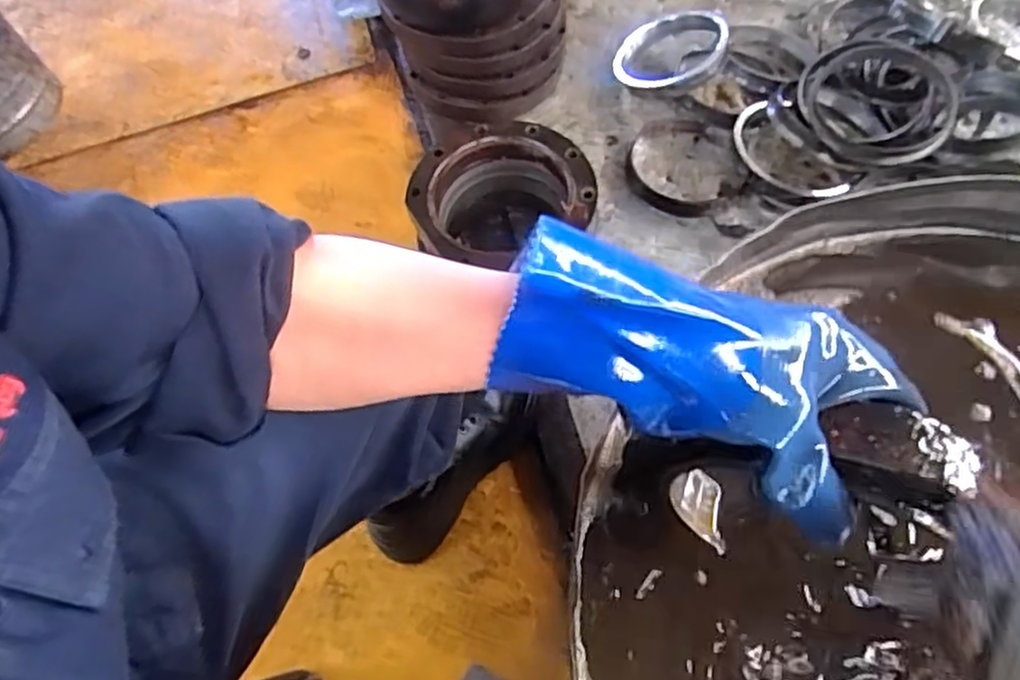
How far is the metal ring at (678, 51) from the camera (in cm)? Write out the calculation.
Edge pixels: (615, 52), (727, 51)
Physical span ≈ 16.9 cm
Span in pixels = sqrt((727 - 615)^2 + (52 - 51)^2) = 112 px
Focal length ≈ 710 px
Depth = focal length * physical span / span in pixels = 710 * 16.9 / 112 = 107.1 cm
